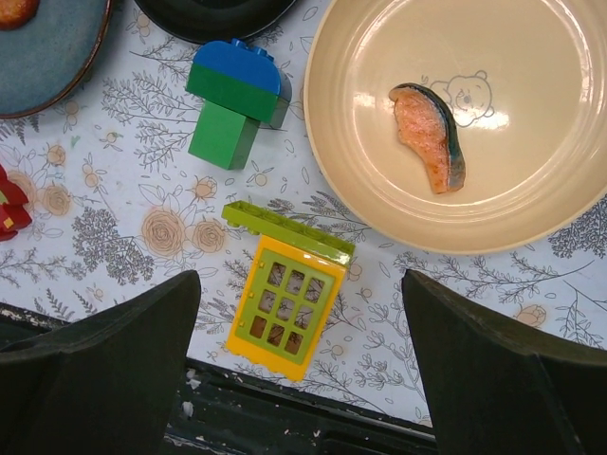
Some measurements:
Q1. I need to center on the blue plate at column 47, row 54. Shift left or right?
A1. The answer is left.

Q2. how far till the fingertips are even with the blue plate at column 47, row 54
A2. 20.8 cm in the pointing direction.

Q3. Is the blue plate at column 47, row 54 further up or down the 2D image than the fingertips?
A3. The blue plate at column 47, row 54 is further up in the 2D image.

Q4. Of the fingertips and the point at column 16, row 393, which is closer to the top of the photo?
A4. The fingertips are closer to the top edge than the point at column 16, row 393.

